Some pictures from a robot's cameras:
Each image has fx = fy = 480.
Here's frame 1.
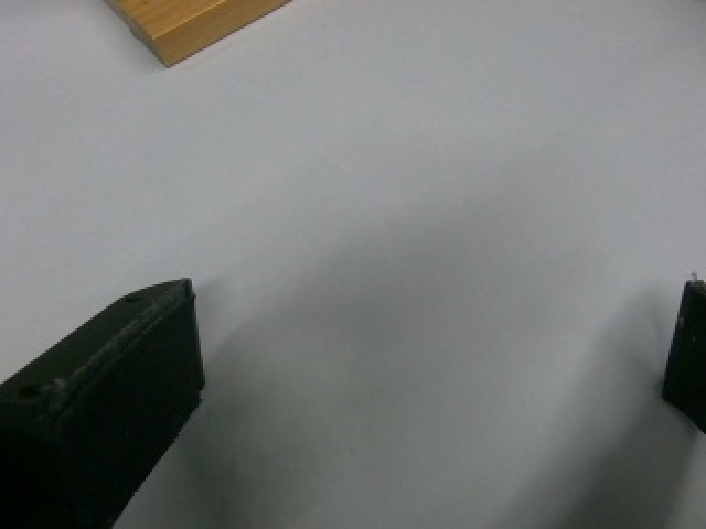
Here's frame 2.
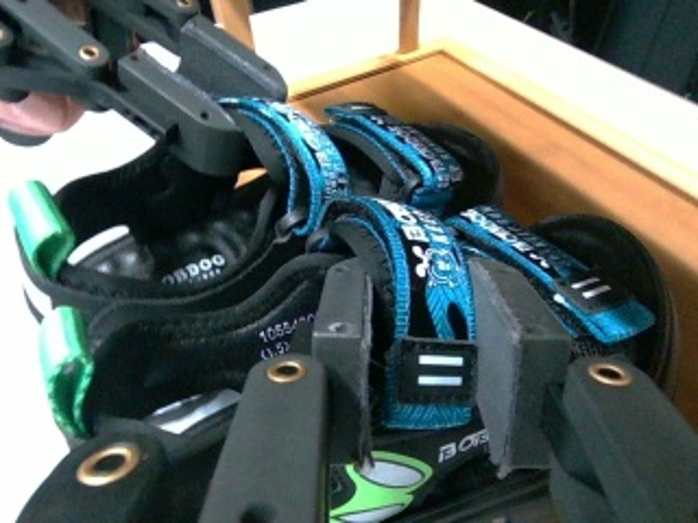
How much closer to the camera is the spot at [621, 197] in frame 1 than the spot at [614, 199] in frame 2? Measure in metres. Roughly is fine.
0.14 metres
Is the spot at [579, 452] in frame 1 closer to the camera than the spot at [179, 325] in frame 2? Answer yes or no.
Yes
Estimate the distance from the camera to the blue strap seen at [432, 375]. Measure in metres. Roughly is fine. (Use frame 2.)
Around 0.09 metres
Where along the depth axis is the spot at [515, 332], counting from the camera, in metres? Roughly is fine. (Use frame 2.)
Around 0.07 metres
